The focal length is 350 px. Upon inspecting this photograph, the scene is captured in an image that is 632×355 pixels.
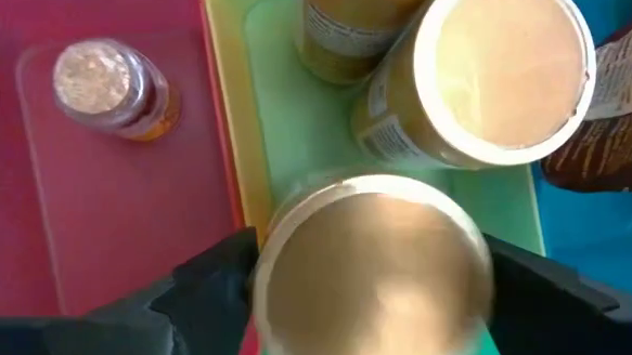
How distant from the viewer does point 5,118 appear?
18.2cm

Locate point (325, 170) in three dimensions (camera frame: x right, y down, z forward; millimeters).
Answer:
(6, -4, 210)

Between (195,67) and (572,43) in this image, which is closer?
(572,43)

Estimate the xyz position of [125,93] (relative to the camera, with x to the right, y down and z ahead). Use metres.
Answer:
(-0.078, -0.034, 0.149)

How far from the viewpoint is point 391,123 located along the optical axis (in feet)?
0.408

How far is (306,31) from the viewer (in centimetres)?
16.0

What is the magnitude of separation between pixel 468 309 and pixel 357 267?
1.12 inches

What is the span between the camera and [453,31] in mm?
98

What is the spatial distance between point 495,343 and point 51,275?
21.8 centimetres

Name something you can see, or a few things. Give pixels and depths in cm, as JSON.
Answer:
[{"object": "tan cylinder", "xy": [370, 273], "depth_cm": 8.0}, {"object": "pink tray", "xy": [54, 192], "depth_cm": 20.3}, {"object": "yellow tray", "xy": [262, 137], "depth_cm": 20.7}]

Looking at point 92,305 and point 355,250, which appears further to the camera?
point 92,305

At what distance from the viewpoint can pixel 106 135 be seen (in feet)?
0.675

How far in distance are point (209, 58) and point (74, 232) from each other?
0.408ft

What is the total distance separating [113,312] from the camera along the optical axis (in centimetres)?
6.1

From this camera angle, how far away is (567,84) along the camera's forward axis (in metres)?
0.100

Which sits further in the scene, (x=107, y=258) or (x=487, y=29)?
(x=107, y=258)

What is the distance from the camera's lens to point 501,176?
0.178 m

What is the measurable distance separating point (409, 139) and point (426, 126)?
0.059ft
